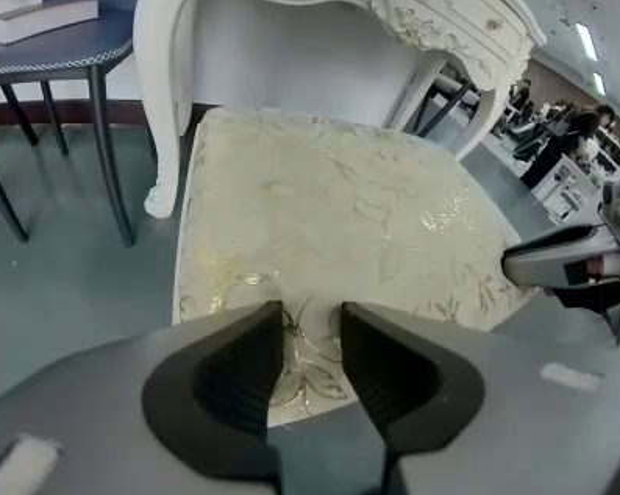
1. What distance separates the surface at (180, 103) from the camera?
60.4 cm from the camera.
2. the surface at (338, 188) or the surface at (342, 289) nearer to camera
It looks like the surface at (342, 289) is nearer.
3. Say which is nearer to the lens: the surface at (481, 77) or the surface at (114, 188).
The nearer one is the surface at (114, 188).
4. From where this photo was taken, how far away is the surface at (498, 263)?
I'd estimate 18.7 cm.
5. How far away does the surface at (392, 177) sit from the point where this was shot?
19.5 cm from the camera.
